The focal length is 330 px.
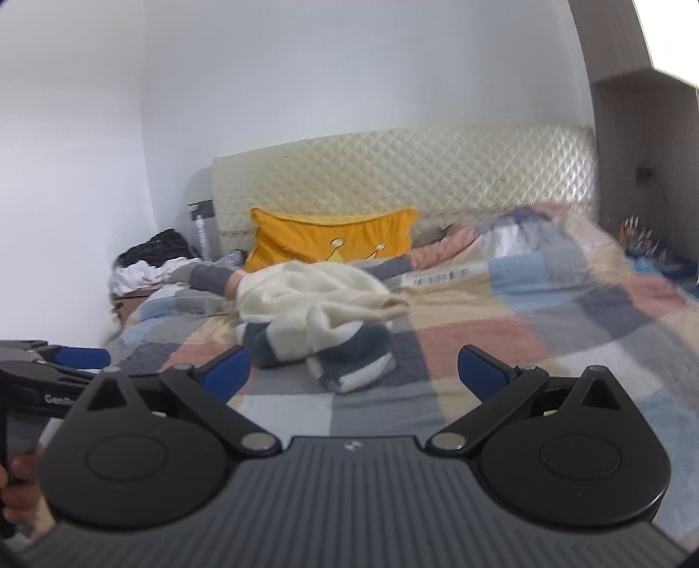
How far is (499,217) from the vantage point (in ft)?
3.379

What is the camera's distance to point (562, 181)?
3.897ft

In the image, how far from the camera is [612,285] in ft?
2.191

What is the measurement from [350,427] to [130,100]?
185.7 centimetres

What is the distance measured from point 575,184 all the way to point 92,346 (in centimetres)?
226.9

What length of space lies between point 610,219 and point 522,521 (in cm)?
175.4

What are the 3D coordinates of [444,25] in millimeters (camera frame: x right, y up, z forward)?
(413, 1135, 1140)

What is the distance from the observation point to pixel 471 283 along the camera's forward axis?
829 millimetres

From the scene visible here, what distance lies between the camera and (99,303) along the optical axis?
3.674 ft

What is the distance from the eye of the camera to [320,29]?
3.927 ft

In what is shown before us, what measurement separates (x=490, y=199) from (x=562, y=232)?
383 mm

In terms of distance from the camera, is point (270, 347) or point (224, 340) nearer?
point (270, 347)

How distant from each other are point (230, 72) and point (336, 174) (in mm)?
788

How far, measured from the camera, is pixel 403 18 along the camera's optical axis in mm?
1148

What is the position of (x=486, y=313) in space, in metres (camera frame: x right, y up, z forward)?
(0.310, -0.100, 0.714)

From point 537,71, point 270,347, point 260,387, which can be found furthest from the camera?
point 537,71

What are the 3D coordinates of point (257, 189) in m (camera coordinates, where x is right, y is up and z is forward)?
(-0.431, 0.357, 1.345)

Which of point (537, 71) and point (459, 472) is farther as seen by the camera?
point (537, 71)

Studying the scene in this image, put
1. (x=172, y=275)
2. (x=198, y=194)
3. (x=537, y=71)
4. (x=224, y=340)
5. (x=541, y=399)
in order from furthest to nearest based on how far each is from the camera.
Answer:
(x=198, y=194)
(x=537, y=71)
(x=172, y=275)
(x=224, y=340)
(x=541, y=399)

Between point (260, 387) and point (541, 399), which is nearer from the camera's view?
point (541, 399)

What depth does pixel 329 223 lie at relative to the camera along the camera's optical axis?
1238mm

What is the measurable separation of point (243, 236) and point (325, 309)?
3.106 feet

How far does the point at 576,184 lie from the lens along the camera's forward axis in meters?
1.183
